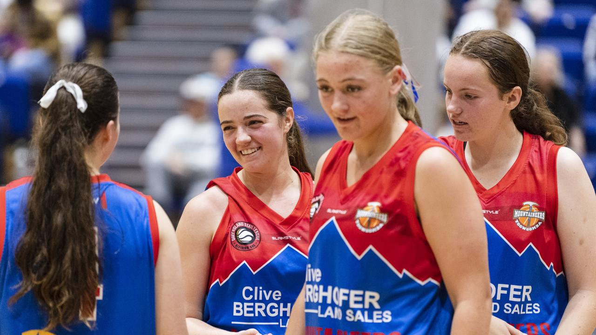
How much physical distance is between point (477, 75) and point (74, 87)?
4.41 feet

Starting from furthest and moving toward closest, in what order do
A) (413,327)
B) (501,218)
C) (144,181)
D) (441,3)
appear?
(144,181) > (441,3) > (501,218) > (413,327)

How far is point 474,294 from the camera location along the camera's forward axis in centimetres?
371

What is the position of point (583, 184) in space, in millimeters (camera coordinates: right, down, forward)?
(913, 56, 4746)

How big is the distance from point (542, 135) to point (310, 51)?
7.24 m

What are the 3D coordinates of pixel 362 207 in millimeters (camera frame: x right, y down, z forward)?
(173, 107, 3947)

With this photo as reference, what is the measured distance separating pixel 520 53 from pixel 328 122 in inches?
247

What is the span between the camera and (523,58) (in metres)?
4.95

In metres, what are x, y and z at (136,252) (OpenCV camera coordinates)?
(-0.45, 0.24, 4.16)

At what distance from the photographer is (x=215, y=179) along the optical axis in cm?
553

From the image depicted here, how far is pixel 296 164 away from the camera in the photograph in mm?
5754

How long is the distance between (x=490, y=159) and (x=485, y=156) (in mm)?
29

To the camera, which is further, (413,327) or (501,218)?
(501,218)

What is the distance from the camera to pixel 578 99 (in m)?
15.9

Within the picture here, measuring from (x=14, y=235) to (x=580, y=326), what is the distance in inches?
71.0

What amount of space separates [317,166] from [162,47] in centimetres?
1454

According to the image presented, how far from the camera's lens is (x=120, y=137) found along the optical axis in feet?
58.6

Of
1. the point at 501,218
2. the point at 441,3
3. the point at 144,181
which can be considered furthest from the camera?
the point at 144,181

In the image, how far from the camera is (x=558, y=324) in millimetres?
4859

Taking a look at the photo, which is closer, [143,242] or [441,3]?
[143,242]

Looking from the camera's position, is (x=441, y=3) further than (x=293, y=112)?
Yes

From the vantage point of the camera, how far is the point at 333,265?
13.3 feet

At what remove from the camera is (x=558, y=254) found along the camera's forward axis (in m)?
4.86
